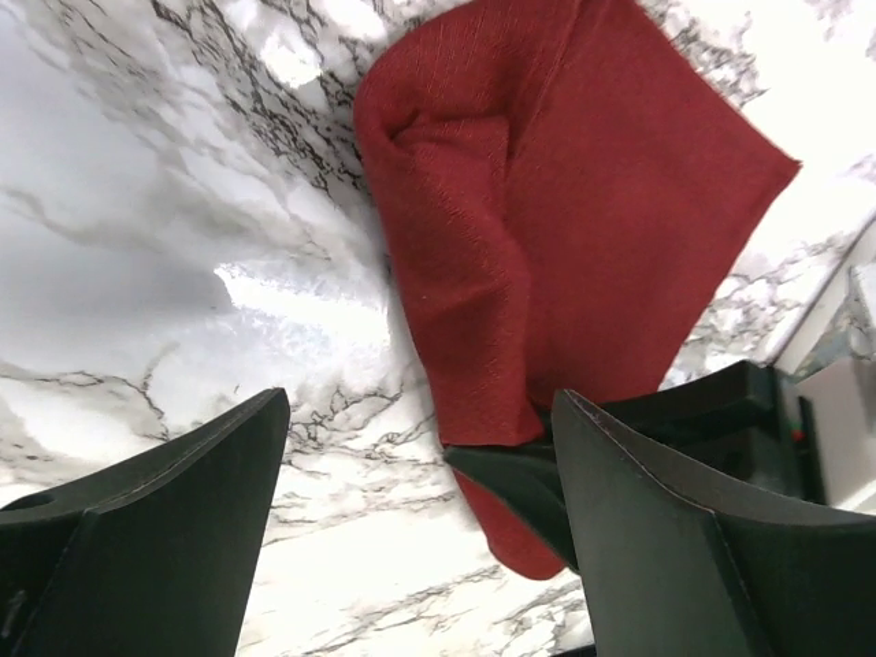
| axial distance tip to the dark red napkin located at column 570, row 188 | 102 mm |
| required lateral move for the dark red napkin located at column 570, row 188 | right |
